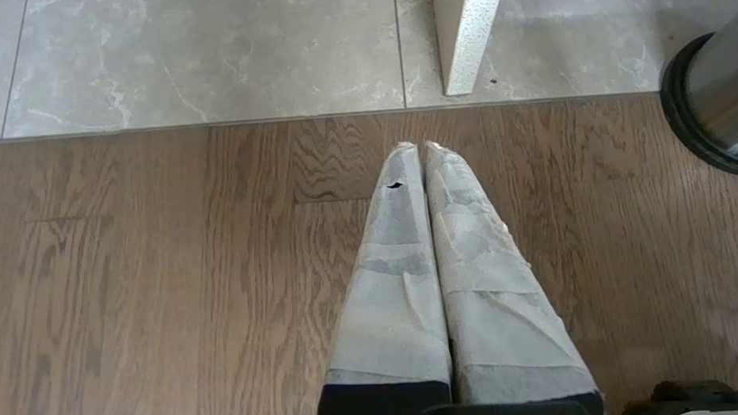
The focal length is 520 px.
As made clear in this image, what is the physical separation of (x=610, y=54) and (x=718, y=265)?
0.344 metres

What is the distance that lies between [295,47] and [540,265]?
49.4 centimetres

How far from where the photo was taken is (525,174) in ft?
2.410

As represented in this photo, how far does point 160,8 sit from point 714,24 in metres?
0.891

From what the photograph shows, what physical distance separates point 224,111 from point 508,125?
0.427 m

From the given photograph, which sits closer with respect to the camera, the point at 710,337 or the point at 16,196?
the point at 710,337

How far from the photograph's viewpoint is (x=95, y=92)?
2.597 feet

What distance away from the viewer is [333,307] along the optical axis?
68.1 centimetres

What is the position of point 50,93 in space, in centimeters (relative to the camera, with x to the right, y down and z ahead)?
(-49.4, -17.8, 79.4)

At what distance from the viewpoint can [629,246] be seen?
70.1 cm

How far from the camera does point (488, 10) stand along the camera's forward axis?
577 mm

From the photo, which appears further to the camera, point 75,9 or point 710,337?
point 75,9

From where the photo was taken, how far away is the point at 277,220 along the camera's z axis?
28.59 inches

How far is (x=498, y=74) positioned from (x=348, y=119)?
0.240 metres

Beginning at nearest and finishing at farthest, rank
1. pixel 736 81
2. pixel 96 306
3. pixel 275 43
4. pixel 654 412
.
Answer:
pixel 654 412, pixel 736 81, pixel 96 306, pixel 275 43

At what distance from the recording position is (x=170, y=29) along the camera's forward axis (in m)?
0.823

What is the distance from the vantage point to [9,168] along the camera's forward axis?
2.493 feet

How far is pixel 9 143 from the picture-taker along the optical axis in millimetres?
771

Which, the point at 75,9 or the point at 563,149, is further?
the point at 75,9

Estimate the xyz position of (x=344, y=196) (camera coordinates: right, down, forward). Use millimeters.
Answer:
(-35, -16, 734)

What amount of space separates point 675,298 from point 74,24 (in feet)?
3.261

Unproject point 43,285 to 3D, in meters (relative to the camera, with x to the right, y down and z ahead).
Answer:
(-0.445, 0.106, 0.709)

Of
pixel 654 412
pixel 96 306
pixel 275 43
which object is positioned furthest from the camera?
pixel 275 43
